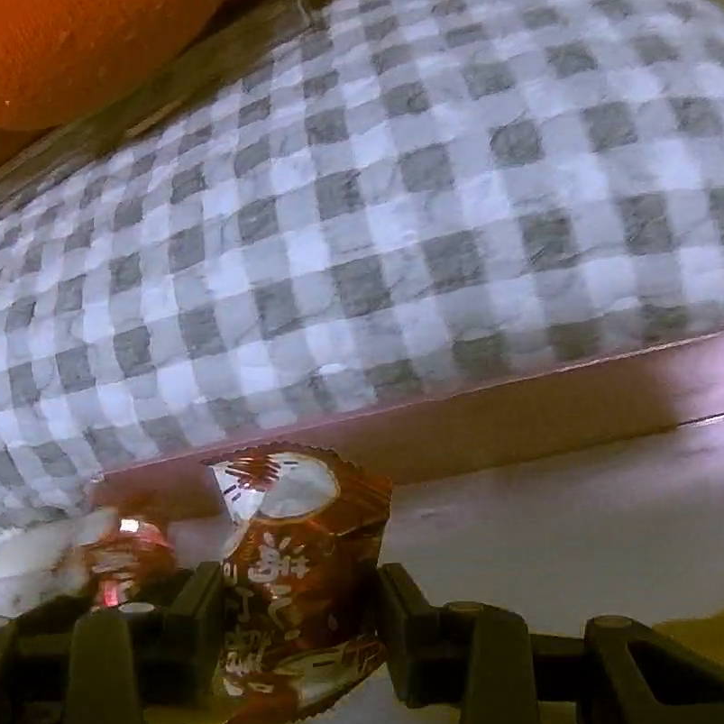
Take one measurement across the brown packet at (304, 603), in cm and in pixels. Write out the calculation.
Physical span ≈ 5.7 cm
Edges: (300, 446), (307, 717)
Span in pixels = √((307 − 300)² + (717 − 446)²) = 271 px
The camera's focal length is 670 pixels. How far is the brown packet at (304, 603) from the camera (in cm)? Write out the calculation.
Depth = focal length × physical span / span in pixels = 670 × 5.7 / 271 = 14.1 cm
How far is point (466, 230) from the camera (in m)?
0.20
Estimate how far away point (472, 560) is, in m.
0.20
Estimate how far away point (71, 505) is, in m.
0.29
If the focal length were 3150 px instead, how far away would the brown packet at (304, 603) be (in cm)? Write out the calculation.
Depth = focal length × physical span / span in pixels = 3150 × 5.7 / 271 = 66.3 cm
